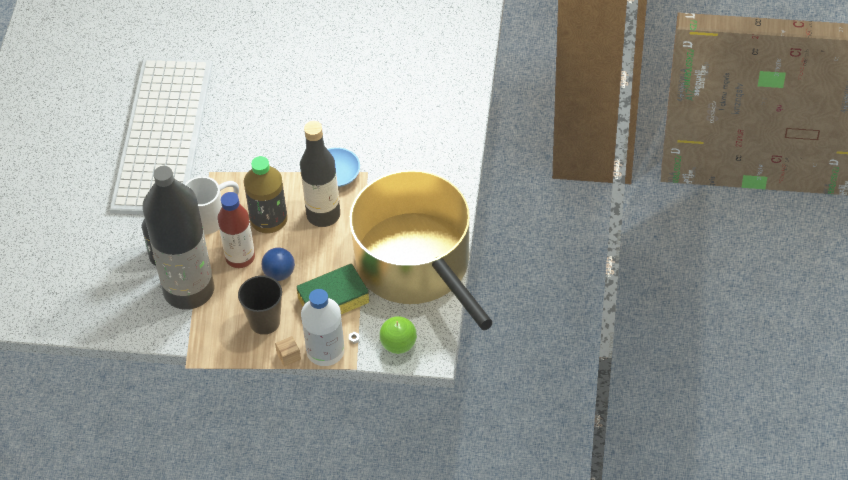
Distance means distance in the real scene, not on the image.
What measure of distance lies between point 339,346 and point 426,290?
0.180m

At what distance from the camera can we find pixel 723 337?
13.536ft

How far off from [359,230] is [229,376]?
93.5 centimetres

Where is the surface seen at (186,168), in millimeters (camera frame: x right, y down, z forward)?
(-421, -127, 3404)

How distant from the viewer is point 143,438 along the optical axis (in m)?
4.020

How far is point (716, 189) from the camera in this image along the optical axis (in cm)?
437.0

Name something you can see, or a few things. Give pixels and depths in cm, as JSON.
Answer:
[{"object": "block", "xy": [288, 351], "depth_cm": 314.0}, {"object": "ball", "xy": [278, 263], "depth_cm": 322.3}]

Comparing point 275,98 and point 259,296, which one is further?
point 275,98

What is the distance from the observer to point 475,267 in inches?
167.68

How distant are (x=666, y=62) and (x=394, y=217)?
4.836ft

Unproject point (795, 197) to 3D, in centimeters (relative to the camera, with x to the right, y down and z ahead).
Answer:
(84.1, -9.6, 434.8)

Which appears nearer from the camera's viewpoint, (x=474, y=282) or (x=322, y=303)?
(x=322, y=303)

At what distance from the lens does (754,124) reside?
13.739 ft

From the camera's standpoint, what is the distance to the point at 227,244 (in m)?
3.235

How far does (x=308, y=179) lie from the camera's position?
3.233 m

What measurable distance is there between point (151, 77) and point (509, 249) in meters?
1.072

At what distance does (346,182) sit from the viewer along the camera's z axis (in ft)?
11.015

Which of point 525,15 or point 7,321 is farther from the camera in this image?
point 525,15
